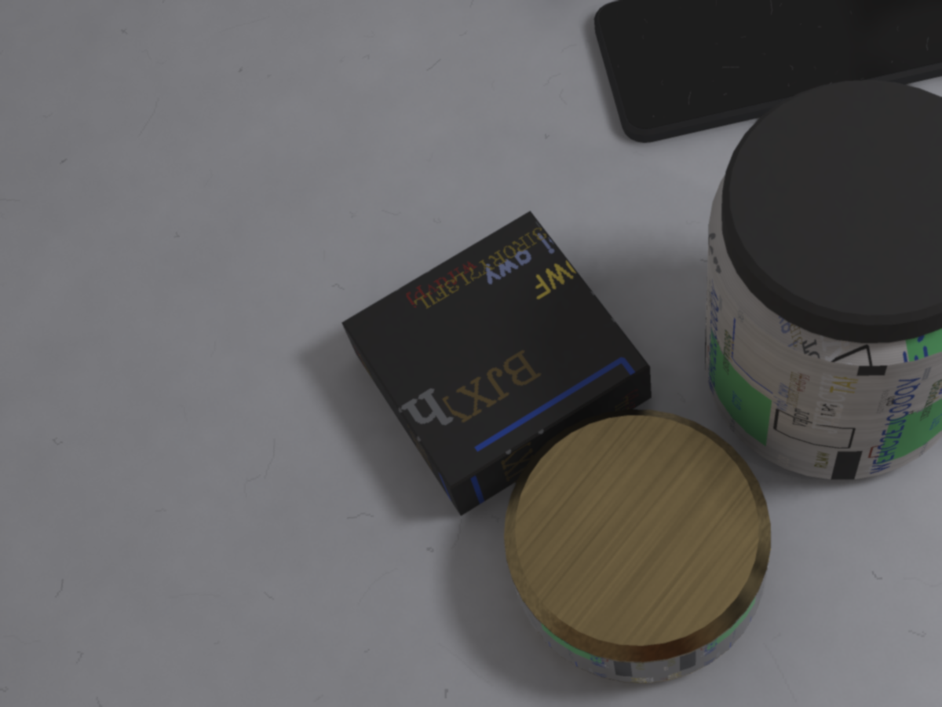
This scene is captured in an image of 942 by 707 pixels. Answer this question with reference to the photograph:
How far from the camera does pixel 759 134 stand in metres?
0.417

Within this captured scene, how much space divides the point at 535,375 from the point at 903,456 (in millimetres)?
125

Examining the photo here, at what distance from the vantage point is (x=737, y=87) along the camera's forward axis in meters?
0.553

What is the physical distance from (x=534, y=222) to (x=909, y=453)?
15.3cm

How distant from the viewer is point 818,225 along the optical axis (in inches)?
15.81

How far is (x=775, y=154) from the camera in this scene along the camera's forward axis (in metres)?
0.414

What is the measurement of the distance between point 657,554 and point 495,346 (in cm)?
9.6

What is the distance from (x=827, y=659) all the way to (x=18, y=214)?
360 mm

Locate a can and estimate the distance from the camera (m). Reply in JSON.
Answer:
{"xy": [638, 545], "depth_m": 0.449}

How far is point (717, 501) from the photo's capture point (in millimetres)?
452

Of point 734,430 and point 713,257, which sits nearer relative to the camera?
point 713,257

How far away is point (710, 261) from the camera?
16.90 inches

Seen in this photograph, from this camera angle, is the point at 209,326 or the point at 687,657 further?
the point at 209,326

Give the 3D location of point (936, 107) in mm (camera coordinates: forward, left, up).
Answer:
(414, -135, 72)

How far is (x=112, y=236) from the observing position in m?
0.571

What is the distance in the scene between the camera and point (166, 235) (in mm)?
568

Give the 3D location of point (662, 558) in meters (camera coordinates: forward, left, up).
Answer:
(0.446, -0.060, -0.064)

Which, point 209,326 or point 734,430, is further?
point 209,326
